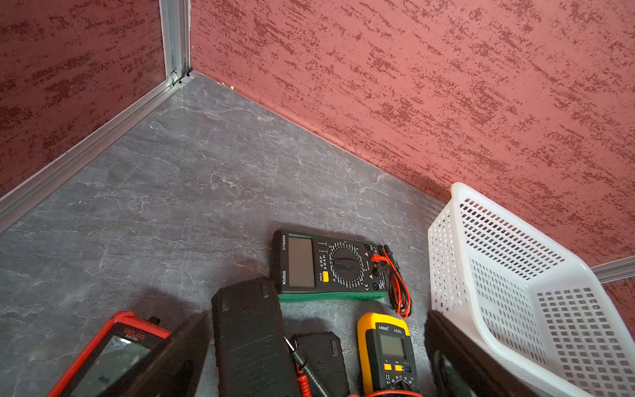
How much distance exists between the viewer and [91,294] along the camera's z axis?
21.5cm

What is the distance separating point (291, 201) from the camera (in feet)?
1.207

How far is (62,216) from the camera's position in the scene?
0.777 ft

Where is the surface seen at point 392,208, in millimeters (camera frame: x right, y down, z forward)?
(158, 23, 463)

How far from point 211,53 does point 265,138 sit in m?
0.200

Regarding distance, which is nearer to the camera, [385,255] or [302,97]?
[385,255]

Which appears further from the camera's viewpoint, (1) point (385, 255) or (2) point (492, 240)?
(2) point (492, 240)

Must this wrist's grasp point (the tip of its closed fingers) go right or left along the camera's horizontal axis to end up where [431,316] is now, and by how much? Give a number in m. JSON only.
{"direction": "right", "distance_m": 0.047}

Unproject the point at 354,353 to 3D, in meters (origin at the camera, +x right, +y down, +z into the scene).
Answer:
(0.049, 0.187, 0.284)

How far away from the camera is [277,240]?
298 mm

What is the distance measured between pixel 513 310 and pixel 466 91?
407mm

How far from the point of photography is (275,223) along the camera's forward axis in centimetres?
33.5

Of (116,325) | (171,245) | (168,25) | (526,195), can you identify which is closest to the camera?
(116,325)

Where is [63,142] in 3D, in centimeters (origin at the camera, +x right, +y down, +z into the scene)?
(-34.8, -7.0, 30.8)

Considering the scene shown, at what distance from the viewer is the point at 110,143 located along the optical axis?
0.979ft

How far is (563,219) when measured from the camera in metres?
0.553

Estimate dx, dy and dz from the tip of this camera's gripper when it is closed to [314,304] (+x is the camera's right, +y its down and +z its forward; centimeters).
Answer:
(-0.2, 8.3, 20.1)

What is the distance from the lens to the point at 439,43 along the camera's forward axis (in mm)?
358

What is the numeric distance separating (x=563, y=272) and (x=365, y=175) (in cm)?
43.5

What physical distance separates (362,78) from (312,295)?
0.365 m

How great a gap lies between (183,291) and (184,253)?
0.136 ft

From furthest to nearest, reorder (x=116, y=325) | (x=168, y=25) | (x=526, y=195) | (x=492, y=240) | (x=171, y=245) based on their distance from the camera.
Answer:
(x=526, y=195) → (x=492, y=240) → (x=168, y=25) → (x=171, y=245) → (x=116, y=325)

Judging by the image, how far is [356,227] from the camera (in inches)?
15.62

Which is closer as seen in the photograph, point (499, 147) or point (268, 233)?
point (268, 233)

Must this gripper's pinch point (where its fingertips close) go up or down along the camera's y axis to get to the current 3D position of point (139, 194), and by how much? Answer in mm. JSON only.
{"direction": "up", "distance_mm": 53}

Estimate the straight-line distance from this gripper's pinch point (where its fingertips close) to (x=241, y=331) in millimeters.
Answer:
151

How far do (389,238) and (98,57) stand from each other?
0.517 meters
